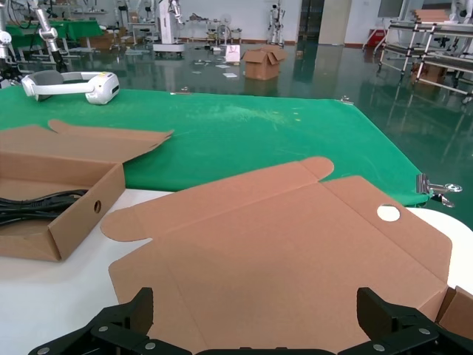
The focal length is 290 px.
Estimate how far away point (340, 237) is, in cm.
32.7
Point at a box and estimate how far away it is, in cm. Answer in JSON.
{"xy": [263, 61], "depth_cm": 331.5}
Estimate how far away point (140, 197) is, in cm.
47.0
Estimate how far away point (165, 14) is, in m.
4.521
